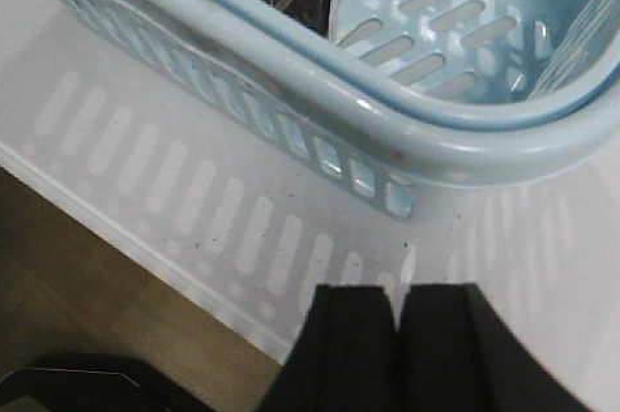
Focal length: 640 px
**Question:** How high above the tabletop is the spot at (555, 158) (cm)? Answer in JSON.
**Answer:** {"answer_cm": 18.4}

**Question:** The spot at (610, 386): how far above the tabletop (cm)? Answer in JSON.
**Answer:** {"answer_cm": 0.0}

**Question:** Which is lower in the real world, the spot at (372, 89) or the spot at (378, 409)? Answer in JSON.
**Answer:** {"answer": "spot at (372, 89)"}

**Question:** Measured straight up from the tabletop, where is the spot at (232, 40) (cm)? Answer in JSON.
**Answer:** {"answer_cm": 18.6}

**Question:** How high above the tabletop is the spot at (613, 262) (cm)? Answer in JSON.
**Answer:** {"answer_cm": 0.0}

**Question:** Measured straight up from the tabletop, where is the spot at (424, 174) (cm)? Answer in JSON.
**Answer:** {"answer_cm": 17.6}

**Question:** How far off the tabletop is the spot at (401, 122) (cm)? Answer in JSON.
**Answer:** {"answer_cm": 18.8}

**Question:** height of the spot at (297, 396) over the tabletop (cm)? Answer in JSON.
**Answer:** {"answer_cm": 24.9}

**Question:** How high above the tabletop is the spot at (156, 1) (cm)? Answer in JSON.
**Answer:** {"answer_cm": 18.6}

